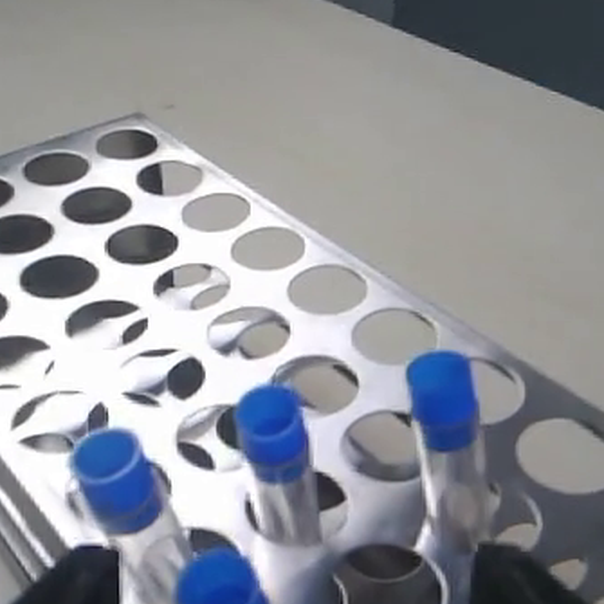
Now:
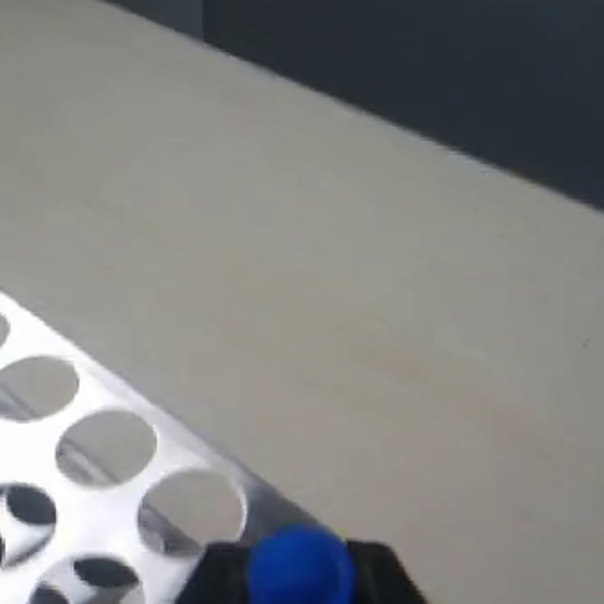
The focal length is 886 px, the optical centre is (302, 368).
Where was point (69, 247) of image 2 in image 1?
[273, 195]
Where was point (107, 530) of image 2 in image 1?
[328, 342]
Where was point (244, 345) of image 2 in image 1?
[423, 278]
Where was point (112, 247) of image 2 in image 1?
[310, 196]
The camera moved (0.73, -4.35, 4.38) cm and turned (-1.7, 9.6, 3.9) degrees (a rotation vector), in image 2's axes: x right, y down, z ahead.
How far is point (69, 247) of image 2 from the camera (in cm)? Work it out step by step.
Same point in image 1: (273, 195)
Lens distortion: small
With the camera's turn undone = (273, 195) rotated by (1.7, -9.6, -3.9) degrees = (109, 171)
Shift in y = 171 - 247 = -76 px
Pixels from centre = 171 - 368 = -197 px
Depth = (focal length * move down - pixels from centre * move ahead) / shift = (886 * (-4.35) - (-197) * 4.38) / (-76) = (-3854.1 - (-862.86)) / (-76) = -2991.24 / (-76) = 39.4 cm
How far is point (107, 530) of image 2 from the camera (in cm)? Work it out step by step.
Same point in image 1: (328, 342)
Lens distortion: small
With the camera's turn undone = (328, 342) rotated by (1.7, -9.6, -3.9) degrees = (176, 319)
Shift in y = 319 - 530 = -211 px
Pixels from centre = 319 - 368 = -49 px
Depth = (focal length * move down - pixels from centre * move ahead) / shift = (886 * (-4.35) - (-49) * 4.38) / (-211) = (-3854.1 - (-214.62)) / (-211) = -3639.48 / (-211) = 17.2 cm
